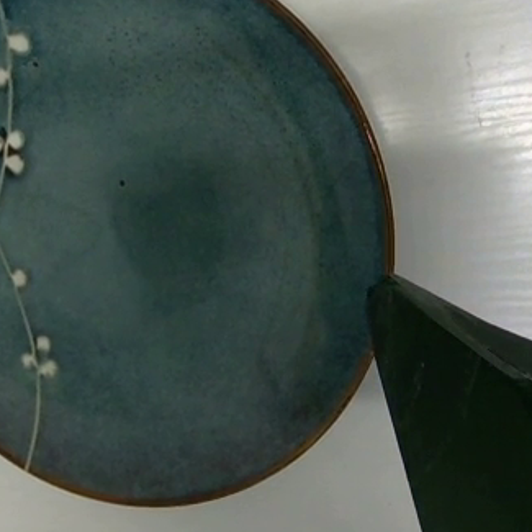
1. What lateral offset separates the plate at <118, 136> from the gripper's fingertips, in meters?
Best guess: 0.023 meters to the left.
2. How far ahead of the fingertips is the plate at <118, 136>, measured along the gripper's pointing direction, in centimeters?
I'd say 10.0 centimeters.
